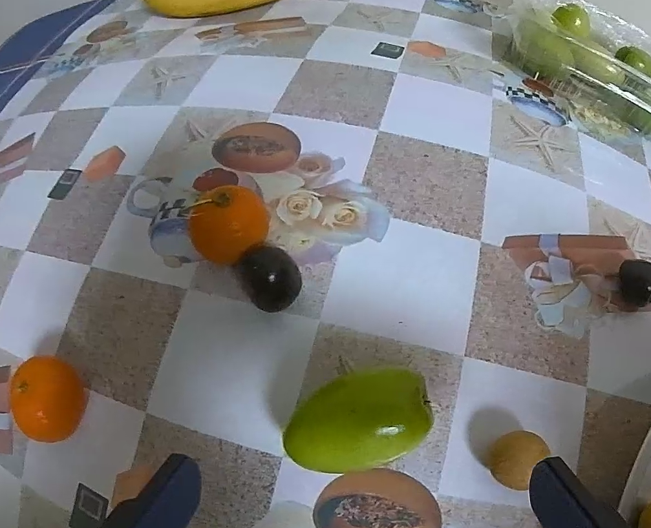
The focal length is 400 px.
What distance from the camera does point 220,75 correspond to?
262 mm

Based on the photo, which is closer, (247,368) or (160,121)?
(247,368)

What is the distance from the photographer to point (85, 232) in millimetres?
206

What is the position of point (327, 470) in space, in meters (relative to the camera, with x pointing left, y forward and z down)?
(0.000, 0.129, 0.074)

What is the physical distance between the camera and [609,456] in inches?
5.42

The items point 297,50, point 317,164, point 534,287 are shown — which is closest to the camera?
point 534,287

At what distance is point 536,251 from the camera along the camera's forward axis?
0.188 meters

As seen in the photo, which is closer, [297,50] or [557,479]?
[557,479]

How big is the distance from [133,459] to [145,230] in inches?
4.66

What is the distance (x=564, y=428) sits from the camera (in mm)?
146

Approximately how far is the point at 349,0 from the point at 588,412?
15.01 inches

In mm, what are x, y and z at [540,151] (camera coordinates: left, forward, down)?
(-134, 222, -78)

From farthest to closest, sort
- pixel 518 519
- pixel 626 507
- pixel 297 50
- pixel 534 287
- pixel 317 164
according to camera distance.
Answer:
pixel 297 50 → pixel 317 164 → pixel 534 287 → pixel 518 519 → pixel 626 507

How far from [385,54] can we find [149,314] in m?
0.238

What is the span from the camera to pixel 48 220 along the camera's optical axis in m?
0.213

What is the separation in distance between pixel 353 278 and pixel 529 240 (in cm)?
9.7

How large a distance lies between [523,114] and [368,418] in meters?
0.230

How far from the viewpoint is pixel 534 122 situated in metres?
0.235

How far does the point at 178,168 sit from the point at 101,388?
0.426 feet

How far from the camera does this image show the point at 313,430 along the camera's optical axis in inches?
5.01

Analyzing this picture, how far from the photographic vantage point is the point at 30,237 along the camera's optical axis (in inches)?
8.23

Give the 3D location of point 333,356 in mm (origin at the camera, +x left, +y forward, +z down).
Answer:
(-3, 167, 40)
